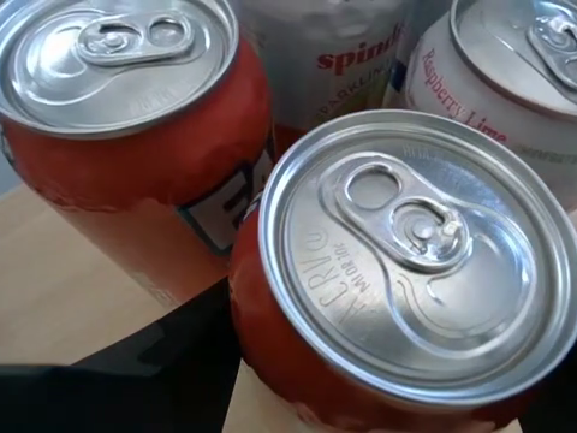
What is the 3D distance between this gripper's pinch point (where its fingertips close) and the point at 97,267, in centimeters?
29.9

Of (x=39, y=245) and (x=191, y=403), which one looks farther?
(x=39, y=245)

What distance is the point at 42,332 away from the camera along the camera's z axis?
0.324 m

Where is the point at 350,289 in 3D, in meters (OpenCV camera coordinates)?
(0.010, 0.011, 0.060)

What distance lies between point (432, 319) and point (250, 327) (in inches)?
1.26

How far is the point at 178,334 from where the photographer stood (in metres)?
0.071

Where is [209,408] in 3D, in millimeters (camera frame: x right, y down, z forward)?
(-16, 38, 78)

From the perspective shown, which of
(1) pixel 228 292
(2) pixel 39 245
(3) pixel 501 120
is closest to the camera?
(1) pixel 228 292

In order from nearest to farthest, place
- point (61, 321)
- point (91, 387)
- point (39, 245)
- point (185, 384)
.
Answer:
point (91, 387), point (185, 384), point (61, 321), point (39, 245)

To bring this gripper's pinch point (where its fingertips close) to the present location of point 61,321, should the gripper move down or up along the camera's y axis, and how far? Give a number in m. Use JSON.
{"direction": "down", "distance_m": 0.065}

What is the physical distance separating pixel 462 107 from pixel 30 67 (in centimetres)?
12.7

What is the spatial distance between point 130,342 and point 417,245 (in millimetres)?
52

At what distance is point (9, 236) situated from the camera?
357mm

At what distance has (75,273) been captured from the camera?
343 millimetres

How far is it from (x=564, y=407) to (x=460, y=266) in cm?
3.1

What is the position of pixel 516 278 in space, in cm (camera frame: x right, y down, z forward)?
(3.8, 1.0, 6.2)

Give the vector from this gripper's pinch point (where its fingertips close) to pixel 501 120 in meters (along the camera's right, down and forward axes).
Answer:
(0.055, -0.053, 0.021)

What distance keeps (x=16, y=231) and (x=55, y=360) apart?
4.84 inches

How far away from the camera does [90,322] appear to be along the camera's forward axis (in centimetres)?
32.6

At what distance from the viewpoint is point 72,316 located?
0.328 m

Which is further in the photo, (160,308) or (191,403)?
(160,308)

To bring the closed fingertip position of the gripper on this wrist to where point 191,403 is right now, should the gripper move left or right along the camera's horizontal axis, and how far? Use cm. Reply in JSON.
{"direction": "left", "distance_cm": 3.6}

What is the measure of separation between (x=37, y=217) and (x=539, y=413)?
0.402 m

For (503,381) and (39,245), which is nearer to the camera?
(503,381)

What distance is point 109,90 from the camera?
0.295 feet

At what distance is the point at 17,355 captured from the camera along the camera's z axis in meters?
0.316

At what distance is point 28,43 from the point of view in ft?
0.309
